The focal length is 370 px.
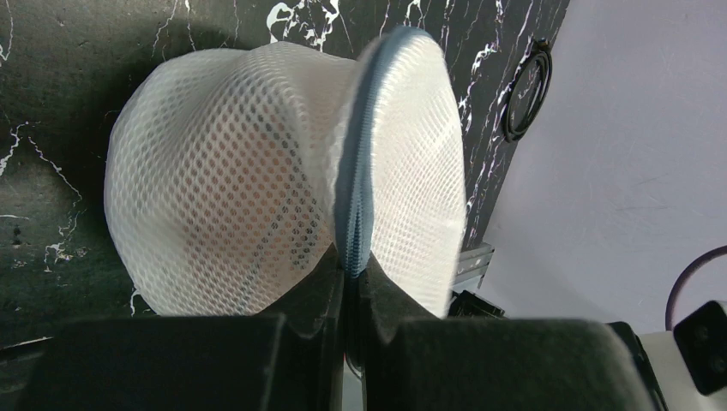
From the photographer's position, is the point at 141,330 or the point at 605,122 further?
the point at 605,122

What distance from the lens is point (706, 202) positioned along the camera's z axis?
20.92 inches

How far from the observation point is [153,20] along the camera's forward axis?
18.5 centimetres

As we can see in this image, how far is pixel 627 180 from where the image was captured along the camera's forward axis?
1.939ft

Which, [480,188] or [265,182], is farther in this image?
[480,188]

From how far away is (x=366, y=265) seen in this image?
11.8cm

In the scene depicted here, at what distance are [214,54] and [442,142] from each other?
13.0 cm

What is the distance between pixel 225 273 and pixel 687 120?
690 mm

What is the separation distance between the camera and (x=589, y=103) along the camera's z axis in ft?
2.04

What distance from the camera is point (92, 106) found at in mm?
179

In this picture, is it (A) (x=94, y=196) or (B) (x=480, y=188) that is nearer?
(A) (x=94, y=196)

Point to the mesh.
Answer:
(197, 214)

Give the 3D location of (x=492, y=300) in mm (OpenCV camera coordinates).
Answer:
(274, 184, 745)

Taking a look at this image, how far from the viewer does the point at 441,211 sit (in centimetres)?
22.8

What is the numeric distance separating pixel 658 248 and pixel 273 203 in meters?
0.66

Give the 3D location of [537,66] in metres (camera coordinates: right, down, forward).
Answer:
(0.288, -0.228, 0.587)

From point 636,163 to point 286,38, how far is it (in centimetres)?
59.9

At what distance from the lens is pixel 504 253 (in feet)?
2.38
